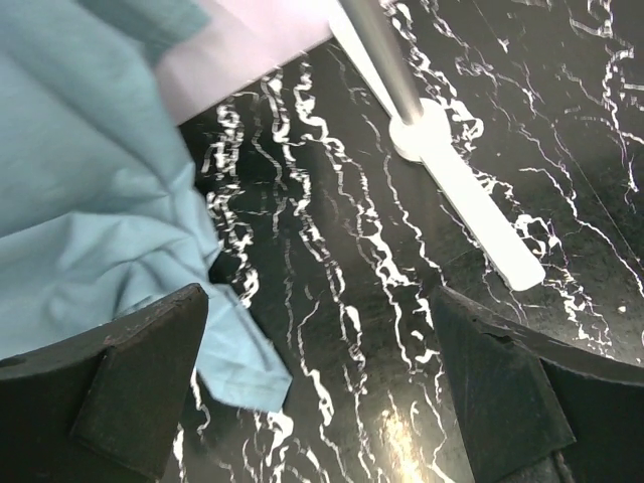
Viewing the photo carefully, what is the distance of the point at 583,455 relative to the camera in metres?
0.066

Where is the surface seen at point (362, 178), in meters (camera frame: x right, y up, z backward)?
(0.043, 0.072, -0.428)

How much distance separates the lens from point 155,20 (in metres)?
0.362

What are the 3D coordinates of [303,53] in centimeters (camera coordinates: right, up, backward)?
(-2.6, 24.7, -50.3)

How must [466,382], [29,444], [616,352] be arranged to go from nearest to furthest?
[29,444]
[466,382]
[616,352]

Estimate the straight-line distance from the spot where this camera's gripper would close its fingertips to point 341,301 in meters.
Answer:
0.256

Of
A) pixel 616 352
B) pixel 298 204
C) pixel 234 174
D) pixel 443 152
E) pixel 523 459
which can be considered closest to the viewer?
pixel 523 459

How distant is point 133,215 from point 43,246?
3.44 inches

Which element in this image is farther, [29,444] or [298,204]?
[298,204]

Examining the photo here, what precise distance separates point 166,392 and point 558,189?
36.8 centimetres

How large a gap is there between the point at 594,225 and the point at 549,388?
329mm

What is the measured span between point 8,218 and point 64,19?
6.60 inches

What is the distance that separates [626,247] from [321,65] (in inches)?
14.87

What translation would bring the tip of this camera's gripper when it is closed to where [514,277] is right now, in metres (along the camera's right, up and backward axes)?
(0.163, -0.008, -0.180)

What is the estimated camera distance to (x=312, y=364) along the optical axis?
39.6 cm

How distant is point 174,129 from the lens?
43.4 cm

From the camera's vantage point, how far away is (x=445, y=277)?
37.1 cm

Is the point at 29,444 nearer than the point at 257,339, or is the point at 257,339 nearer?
the point at 29,444

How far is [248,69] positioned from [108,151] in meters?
0.214

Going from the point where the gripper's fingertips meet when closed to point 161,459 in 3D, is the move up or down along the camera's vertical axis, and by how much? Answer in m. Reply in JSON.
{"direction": "down", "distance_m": 0.041}

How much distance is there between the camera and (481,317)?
110 mm

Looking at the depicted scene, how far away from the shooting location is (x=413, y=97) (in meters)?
0.337

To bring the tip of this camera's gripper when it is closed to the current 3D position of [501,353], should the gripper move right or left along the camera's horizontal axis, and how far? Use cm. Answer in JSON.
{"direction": "right", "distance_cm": 4.5}

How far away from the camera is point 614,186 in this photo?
33.9cm

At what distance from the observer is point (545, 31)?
1.300 feet

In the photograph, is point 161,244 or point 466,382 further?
point 161,244

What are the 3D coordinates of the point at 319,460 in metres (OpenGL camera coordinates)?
(-0.004, -0.204, -0.370)
